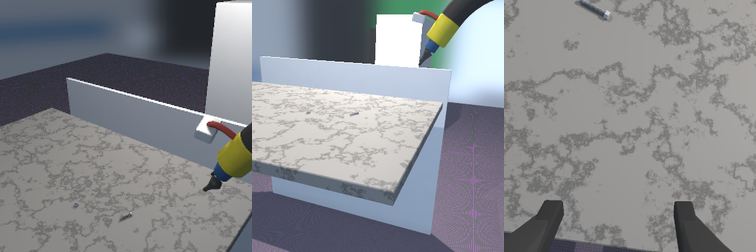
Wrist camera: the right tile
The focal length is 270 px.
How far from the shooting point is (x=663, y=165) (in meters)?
0.313

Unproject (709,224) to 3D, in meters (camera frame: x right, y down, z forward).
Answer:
(0.093, 0.113, 0.307)

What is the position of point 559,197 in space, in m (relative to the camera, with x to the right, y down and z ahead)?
(-0.075, 0.076, 0.301)

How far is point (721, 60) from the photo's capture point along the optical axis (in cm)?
33.9

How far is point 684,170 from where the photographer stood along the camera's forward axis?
314mm

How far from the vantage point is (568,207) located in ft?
0.983

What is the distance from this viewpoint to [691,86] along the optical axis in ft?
1.084

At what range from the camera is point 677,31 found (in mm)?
341

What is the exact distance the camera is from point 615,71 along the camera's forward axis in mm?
326

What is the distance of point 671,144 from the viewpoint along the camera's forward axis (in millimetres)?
317

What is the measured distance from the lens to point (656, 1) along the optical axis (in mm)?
345
